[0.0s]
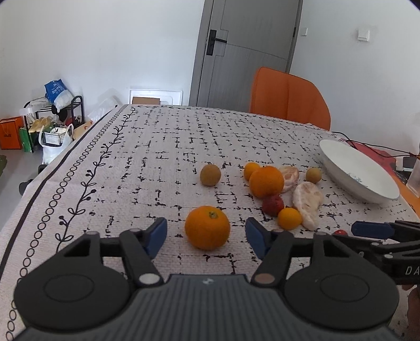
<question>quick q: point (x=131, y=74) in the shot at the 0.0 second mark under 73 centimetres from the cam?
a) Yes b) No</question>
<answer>b</answer>
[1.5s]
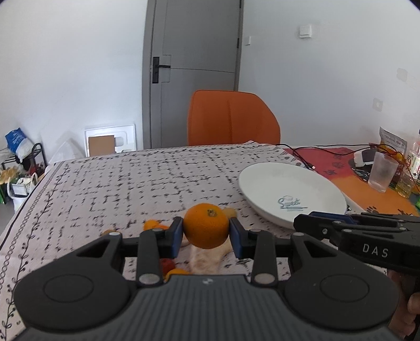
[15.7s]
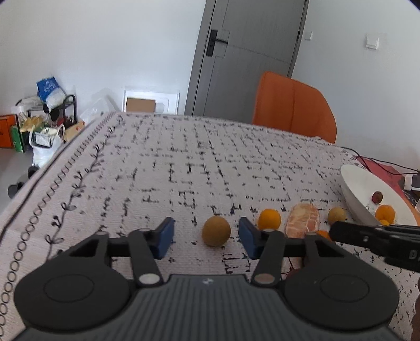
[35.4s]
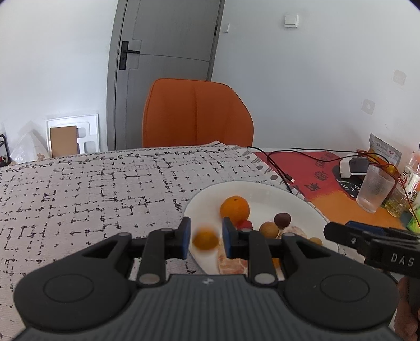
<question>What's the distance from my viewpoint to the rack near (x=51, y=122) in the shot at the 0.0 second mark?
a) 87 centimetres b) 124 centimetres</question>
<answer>b</answer>
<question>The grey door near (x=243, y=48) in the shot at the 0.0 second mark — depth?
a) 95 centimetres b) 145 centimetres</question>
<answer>b</answer>
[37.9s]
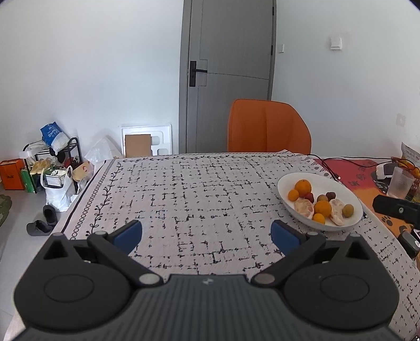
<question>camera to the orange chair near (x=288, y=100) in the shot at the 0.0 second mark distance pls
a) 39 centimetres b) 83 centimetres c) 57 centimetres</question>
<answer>b</answer>
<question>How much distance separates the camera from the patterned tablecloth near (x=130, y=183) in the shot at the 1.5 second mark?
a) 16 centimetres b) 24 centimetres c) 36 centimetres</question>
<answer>c</answer>
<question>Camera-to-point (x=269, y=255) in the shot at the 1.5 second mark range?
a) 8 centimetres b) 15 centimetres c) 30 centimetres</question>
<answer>a</answer>
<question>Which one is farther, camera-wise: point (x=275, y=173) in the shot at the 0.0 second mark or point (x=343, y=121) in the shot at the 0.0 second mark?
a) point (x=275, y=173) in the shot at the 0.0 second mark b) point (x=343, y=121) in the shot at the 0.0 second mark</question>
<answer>b</answer>
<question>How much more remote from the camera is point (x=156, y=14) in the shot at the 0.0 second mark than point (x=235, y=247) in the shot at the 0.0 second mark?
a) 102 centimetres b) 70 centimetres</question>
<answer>a</answer>
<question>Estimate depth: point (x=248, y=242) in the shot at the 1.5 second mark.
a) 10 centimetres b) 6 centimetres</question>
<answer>a</answer>
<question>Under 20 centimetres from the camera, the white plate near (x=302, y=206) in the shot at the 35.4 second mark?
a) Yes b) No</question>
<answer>b</answer>
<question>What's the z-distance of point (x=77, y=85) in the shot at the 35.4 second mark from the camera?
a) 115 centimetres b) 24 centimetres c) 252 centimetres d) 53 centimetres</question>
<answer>a</answer>
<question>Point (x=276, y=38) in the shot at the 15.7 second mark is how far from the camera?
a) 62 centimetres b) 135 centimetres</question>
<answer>b</answer>
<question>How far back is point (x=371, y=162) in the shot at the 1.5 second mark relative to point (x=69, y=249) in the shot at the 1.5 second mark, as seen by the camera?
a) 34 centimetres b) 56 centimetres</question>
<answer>a</answer>
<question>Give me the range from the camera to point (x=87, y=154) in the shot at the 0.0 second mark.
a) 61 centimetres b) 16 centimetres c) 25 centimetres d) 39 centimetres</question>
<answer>c</answer>
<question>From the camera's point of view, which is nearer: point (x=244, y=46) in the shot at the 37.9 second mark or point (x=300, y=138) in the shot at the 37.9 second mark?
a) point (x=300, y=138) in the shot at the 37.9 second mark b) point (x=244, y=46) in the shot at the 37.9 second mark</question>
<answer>a</answer>
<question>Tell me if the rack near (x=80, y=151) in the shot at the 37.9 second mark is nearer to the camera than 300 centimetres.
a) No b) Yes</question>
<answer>b</answer>
